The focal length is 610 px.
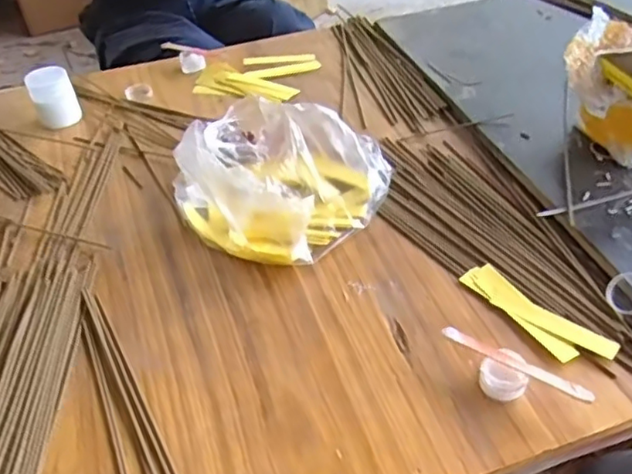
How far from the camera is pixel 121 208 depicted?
0.695 m

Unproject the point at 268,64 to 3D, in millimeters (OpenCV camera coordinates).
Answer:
(-72, -263, 932)

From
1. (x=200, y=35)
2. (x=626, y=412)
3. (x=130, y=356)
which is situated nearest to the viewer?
(x=626, y=412)

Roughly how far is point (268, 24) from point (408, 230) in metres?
0.573

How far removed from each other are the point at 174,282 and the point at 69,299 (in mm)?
99

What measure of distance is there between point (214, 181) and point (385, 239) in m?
0.188

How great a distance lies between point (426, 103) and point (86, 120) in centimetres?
46.3

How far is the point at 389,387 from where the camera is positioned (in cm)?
51.0

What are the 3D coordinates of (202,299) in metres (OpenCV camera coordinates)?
(-0.110, 0.061, 0.590)

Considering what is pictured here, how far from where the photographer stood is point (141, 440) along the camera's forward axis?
481mm

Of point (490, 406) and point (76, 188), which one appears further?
point (76, 188)

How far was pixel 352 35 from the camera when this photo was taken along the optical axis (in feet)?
3.207

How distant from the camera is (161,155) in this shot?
0.766 m

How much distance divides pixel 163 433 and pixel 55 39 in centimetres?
191.2

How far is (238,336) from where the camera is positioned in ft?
1.823

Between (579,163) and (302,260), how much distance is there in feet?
1.102

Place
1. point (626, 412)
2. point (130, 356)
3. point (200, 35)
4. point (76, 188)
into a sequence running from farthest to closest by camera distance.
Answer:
point (200, 35) > point (76, 188) > point (130, 356) > point (626, 412)

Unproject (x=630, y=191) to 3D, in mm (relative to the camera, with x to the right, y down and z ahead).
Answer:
(328, -48, 638)

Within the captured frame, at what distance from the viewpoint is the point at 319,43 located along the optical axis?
967 millimetres

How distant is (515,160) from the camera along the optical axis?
70.1 cm

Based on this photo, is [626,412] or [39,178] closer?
[626,412]

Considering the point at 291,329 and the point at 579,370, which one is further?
the point at 291,329

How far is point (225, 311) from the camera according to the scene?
0.578 meters
